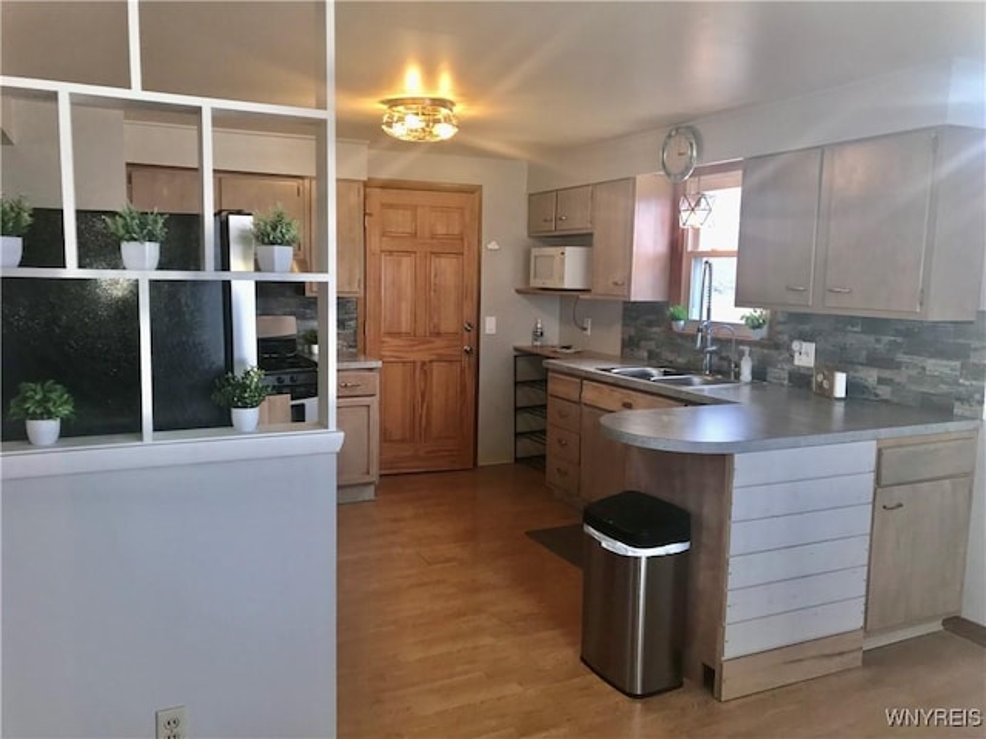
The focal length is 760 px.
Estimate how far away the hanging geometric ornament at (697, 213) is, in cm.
439.8
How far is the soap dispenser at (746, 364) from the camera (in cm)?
417.6
